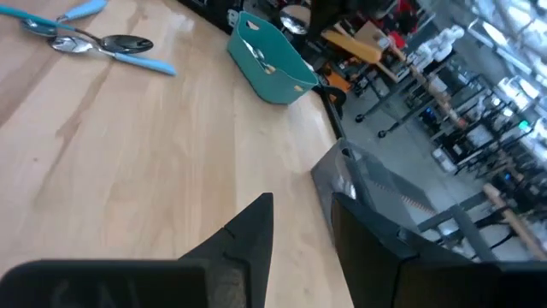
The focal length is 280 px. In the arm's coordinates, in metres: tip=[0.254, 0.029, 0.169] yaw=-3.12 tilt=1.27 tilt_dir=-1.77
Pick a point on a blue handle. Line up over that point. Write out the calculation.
Blue handle: at (158, 65)
Going straight down, the gripper lands: below the picture
Offset right in the picture ≈ -0.099 m
Offset up in the picture ≈ 0.317 m
Picture right, in the arm's axes = (cos(yaw), sin(yaw)) = (cos(-3.12), sin(-3.12)) = (-1.000, -0.022)
Picture up, in the arm's axes = (-sin(yaw), cos(yaw)) = (0.022, -1.000)
Move = offset right * picture right + offset up * picture up = -0.099 * (-1.000, -0.022) + 0.317 * (0.022, -1.000) = (0.106, -0.315) m
New position = tip + move = (0.254, 0.029) + (0.106, -0.315) = (0.360, -0.286) m
Distance to move = sqrt(0.106^2 + (-0.315)^2) = 0.332 m
Lined up before the move (within 0.02 m)? 0.332 >= 0.02, so no
